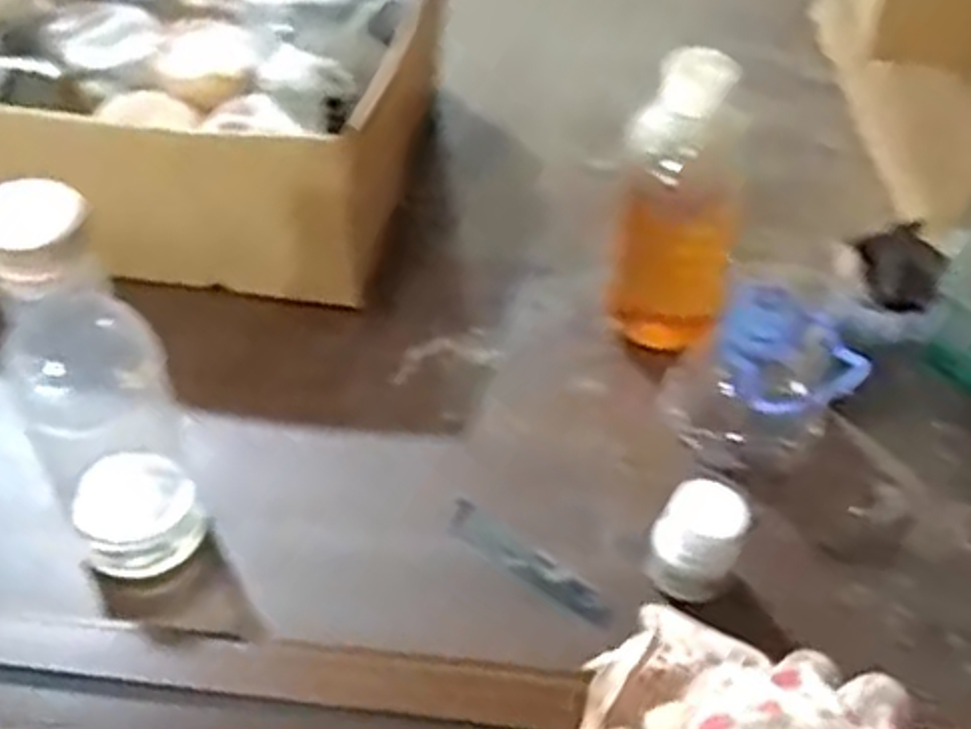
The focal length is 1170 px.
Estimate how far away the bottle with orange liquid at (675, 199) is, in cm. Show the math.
Endpoints: (694, 46), (665, 353)
Real size ≈ 16.3 cm
Size in the image = √((694 - 665)² + (353 - 46)²) = 308 px
Depth = focal length × real size / size in the image = 1170 × 16.3 / 308 = 61.9 cm
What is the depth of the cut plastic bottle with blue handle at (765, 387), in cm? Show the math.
Endpoints: (819, 303), (697, 459)
Real size ≈ 10.6 cm
Size in the image = √((819 - 697)² + (459 - 303)²) = 198 px
Depth = focal length × real size / size in the image = 1170 × 10.6 / 198 = 62.6 cm
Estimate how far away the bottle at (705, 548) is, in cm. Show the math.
Endpoints: (724, 482), (671, 598)
Real size ≈ 6.3 cm
Size in the image = √((724 - 671)² + (598 - 482)²) = 128 px
Depth = focal length × real size / size in the image = 1170 × 6.3 / 128 = 57.6 cm
